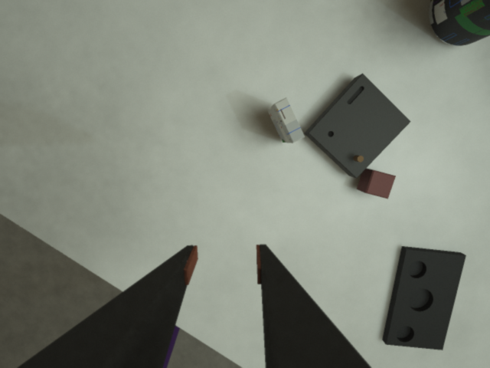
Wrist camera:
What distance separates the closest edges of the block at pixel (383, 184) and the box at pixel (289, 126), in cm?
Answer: 8
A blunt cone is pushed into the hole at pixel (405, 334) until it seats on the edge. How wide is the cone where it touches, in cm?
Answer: 2
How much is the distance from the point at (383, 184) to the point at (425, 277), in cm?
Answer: 12
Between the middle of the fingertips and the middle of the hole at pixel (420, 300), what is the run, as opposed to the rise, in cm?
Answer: 24
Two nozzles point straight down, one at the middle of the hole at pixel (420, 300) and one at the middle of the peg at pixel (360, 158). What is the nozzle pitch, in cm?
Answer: 18
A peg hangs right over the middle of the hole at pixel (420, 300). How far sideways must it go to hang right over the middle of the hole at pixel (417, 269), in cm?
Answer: 4
